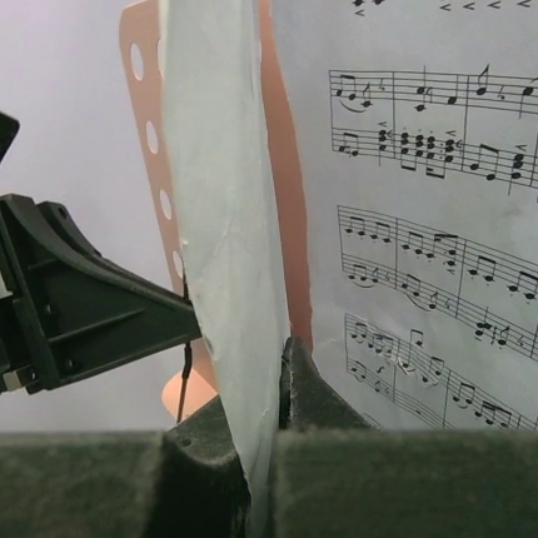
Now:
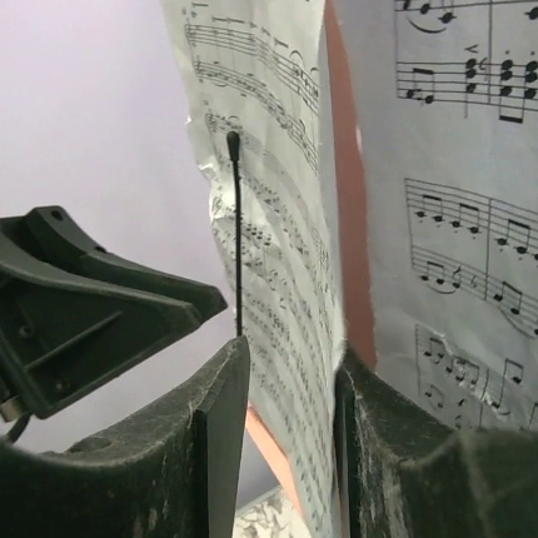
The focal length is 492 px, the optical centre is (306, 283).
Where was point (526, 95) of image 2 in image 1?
[417, 154]
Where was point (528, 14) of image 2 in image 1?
[416, 108]
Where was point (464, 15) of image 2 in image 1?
[377, 104]
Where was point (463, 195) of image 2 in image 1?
[379, 217]
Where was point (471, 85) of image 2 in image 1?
[382, 146]
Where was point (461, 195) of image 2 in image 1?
[377, 217]
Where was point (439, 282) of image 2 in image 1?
[363, 279]
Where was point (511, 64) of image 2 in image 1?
[407, 135]
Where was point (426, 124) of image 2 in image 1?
[352, 169]
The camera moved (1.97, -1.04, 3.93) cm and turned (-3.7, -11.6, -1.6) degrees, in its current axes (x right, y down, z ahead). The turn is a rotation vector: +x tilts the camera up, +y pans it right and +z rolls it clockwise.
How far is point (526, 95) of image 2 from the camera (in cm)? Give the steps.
In image 1: (417, 154)
Lens distortion: small
Corrected for the turn = (417, 154) rotated by (3.7, 11.6, 1.6) degrees = (536, 114)
Disparity in y = 114 - 95 = 19 px
Pixels from centre = 114 - 283 = -169 px
Depth = (focal length · move down - pixels from centre · move ahead) / disparity = (492 · (-1.04) - (-169) · 3.93) / 19 = (-511.68 - (-664.17)) / 19 = 152.49 / 19 = 8.0 cm
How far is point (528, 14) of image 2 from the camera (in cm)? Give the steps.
In image 1: (416, 108)
Lens distortion: small
Corrected for the turn = (416, 108) rotated by (3.7, 11.6, 1.6) degrees = (538, 62)
Disparity in y = 62 - 14 = 48 px
Pixels from centre = 62 - 283 = -221 px
Depth = (focal length · move down - pixels from centre · move ahead) / disparity = (492 · (-1.04) - (-221) · 3.93) / 48 = (-511.68 - (-868.53)) / 48 = 356.85 / 48 = 7.4 cm
